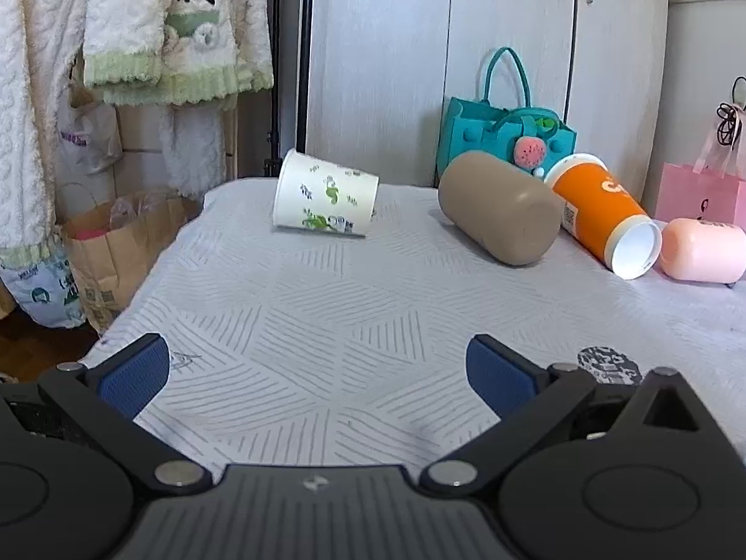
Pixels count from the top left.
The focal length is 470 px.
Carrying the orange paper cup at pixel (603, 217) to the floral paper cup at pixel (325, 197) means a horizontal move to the left in the frame.
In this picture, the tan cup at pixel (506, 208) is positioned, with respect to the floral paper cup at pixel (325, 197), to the right.
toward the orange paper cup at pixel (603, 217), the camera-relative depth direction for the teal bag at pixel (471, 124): closer
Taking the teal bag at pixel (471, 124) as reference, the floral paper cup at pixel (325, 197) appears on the left side in the photo.
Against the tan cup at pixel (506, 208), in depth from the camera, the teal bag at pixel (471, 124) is farther.
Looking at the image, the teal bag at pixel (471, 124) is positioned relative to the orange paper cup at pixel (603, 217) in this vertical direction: up.
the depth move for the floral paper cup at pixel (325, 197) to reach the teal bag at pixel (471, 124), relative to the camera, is farther
